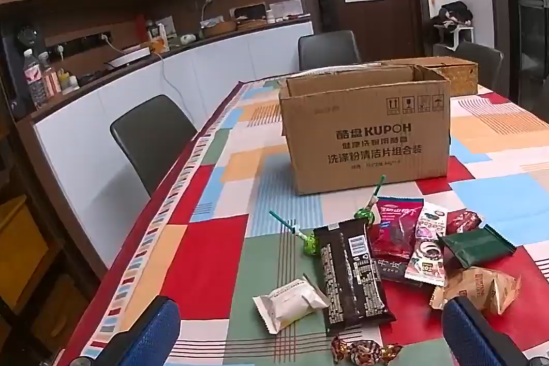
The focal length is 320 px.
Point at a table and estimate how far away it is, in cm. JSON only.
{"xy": [522, 214], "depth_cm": 35.5}
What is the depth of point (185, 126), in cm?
113.0
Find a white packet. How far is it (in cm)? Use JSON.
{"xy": [290, 303], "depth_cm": 28.2}
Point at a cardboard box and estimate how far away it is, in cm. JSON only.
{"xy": [367, 136], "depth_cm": 41.4}
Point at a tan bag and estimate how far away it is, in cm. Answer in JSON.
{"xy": [480, 290], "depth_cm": 24.1}
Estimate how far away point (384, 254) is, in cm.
33.7
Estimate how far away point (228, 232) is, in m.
0.430
